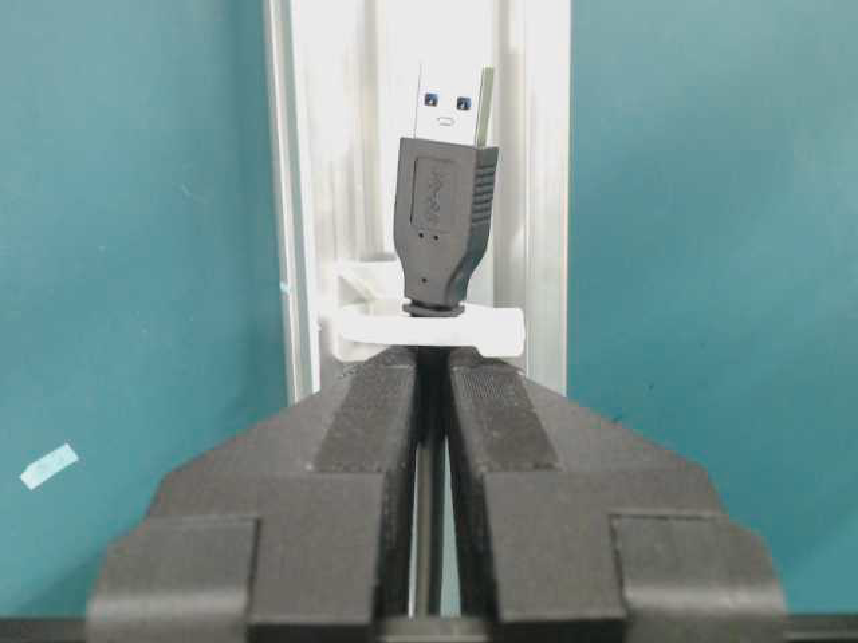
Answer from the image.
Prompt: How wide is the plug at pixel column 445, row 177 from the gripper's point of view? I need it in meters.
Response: 0.014 m

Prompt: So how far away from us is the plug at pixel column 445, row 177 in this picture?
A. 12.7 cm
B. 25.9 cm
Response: A. 12.7 cm

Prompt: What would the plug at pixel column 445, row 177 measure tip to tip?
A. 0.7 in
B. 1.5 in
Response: B. 1.5 in

